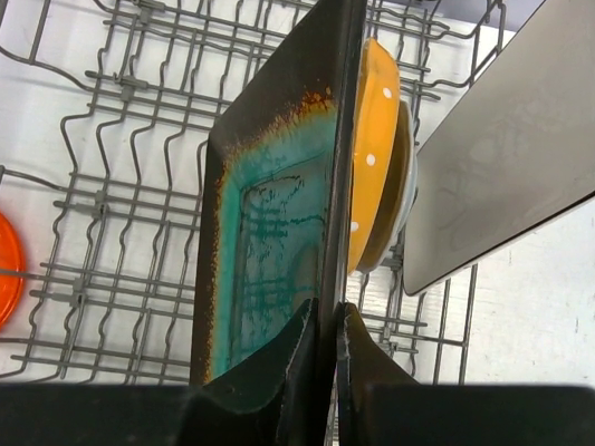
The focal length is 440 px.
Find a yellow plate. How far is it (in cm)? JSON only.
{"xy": [377, 95], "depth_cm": 26.4}
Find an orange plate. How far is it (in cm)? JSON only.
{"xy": [6, 246], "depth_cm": 37.8}
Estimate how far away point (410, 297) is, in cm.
40.0
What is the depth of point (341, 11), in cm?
13.2
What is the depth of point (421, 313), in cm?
44.5
